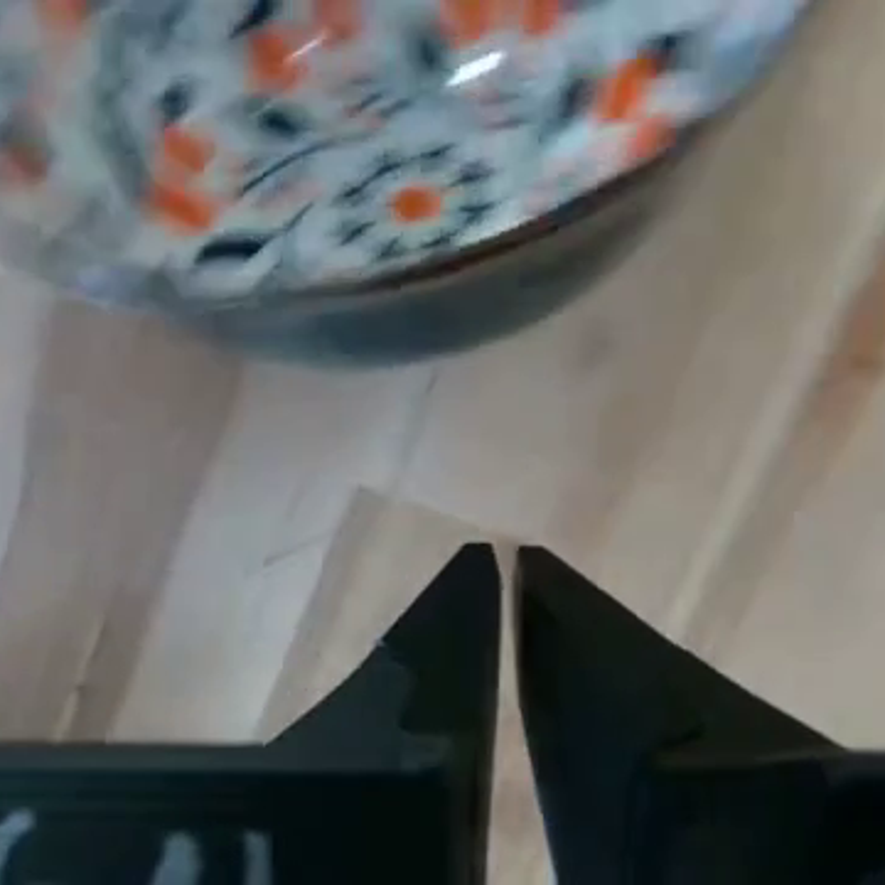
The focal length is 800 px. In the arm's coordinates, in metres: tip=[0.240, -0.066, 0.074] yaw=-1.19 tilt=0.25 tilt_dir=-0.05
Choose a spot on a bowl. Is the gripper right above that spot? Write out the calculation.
Bowl: at (247, 114)
Going straight down, the gripper lands at: (455, 492)
Offset right in the image ≈ -0.042 m
Offset up in the image ≈ 0.078 m
Image right, in the arm's axes = (cos(yaw), sin(yaw)) = (cos(-1.19), sin(-1.19)) = (0.372, -0.928)
Image up, in the arm's axes = (-sin(yaw), cos(yaw)) = (0.928, 0.372)
Move = offset right * image right + offset up * image up = -0.042 * (0.372, -0.928) + 0.078 * (0.928, 0.372) = (0.057, 0.068) m
New position = tip + move = (0.240, -0.066) + (0.057, 0.068) = (0.297, 0.002) m
Distance to move = sqrt(0.057^2 + 0.068^2) = 0.089 m
Lined up (within 0.02 m)? 0.089 >= 0.02, so no
